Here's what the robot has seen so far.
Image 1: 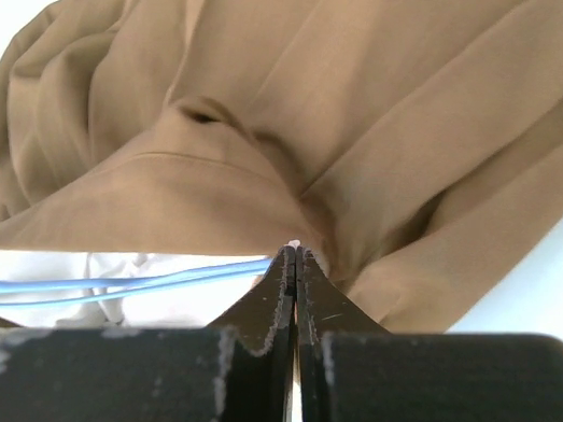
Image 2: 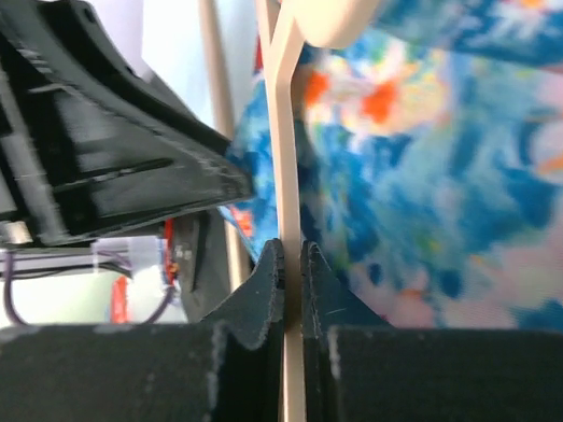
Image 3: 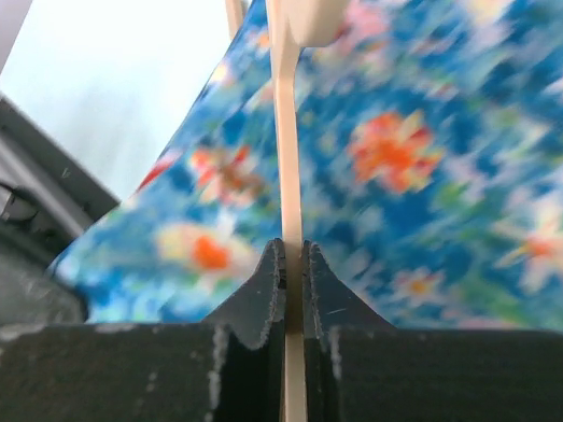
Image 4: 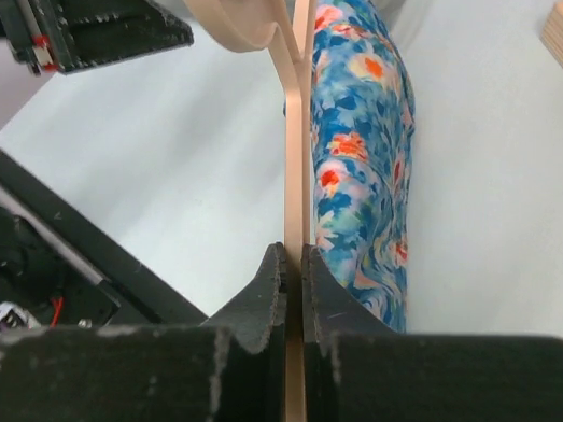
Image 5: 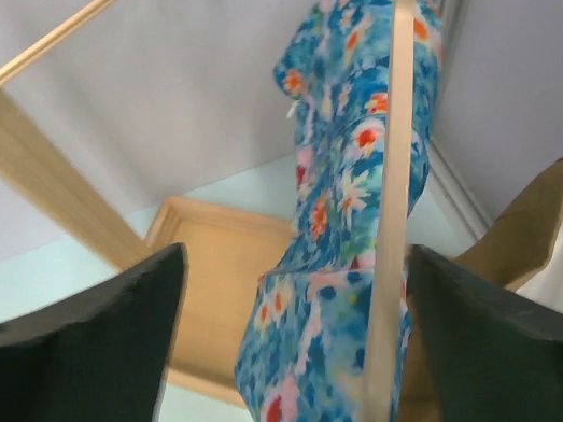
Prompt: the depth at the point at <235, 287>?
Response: 59.7 cm

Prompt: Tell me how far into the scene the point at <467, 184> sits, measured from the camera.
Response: 64.8 cm

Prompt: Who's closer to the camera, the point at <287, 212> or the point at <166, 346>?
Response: The point at <166, 346>

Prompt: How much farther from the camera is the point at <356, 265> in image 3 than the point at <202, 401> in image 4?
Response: 16.5 cm

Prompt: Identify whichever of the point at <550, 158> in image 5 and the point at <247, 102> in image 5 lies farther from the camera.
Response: The point at <247, 102> in image 5

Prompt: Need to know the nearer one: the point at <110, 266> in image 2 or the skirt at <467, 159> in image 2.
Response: The skirt at <467, 159> in image 2

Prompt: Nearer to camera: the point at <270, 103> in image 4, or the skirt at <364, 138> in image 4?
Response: The skirt at <364, 138> in image 4

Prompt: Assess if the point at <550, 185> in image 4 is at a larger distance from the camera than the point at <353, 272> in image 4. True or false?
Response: True

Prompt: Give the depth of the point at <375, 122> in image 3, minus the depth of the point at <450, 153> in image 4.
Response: -24.5 cm

